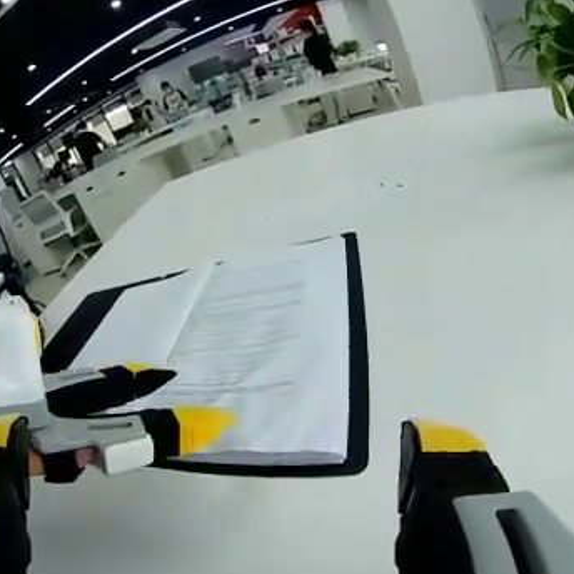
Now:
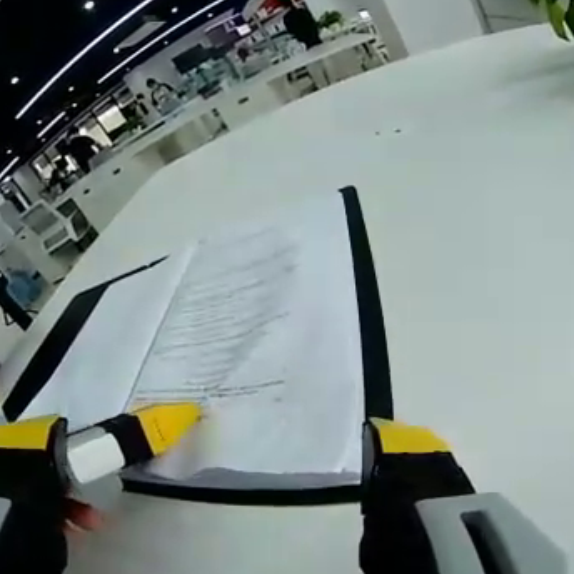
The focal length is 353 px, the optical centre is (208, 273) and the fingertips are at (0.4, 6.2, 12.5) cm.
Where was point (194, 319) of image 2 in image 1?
[212, 329]
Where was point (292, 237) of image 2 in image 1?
[301, 274]
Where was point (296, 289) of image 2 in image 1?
[302, 317]
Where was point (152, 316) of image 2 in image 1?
[173, 323]
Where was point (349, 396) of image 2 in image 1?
[339, 399]
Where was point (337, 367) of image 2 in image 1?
[331, 378]
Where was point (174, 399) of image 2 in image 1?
[195, 392]
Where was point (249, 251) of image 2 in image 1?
[262, 279]
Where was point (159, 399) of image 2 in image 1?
[181, 391]
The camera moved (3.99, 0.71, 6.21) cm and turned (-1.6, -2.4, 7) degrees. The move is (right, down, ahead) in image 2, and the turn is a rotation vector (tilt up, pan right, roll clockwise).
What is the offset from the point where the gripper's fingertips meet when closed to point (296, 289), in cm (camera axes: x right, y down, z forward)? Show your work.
Match in image 1: (302, 317)
Lens distortion: too large to triangulate
Depth by eye ≈ 26.1 cm
Right of the camera ≈ 6.7 cm
Down from the camera ≈ 1.2 cm
From the fingertips = (right, down, depth) - fingertips = (6.7, 1.2, 26.1) - (0.4, 6.2, 12.5) = (6.3, -5.0, 13.6) cm
Between the fingers? no
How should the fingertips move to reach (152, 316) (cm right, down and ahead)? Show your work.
Match in image 1: (173, 323)
Lens distortion: small
With the camera's turn undone = (173, 323) rotated by (1.6, 2.4, -7) degrees = (194, 316)
Disparity in x = 194 - 152 = 42 px
Pixels from centre = 194 - 208 = -14 px
Depth = (focal length * move right - pixels from centre * move ahead) / disparity = (353 * 3.99 - (-14) * 6.21) / 42 = (1408.47 - (-86.94)) / 42 = 1495.41 / 42 = 35.6 cm
Right of the camera = (x - centre x) * depth / focal length = (152 - 208) * 35.6 / 353 = -5.6 cm
Down from the camera = (y - centre y) * depth / focal length = (316 - 273) * 35.6 / 353 = 4.3 cm
From the fingertips = (right, down, depth) - fingertips = (-5.6, 4.3, 35.6) - (0.4, 6.2, 12.5) = (-6.0, -1.9, 23.1) cm
Between the fingers? no
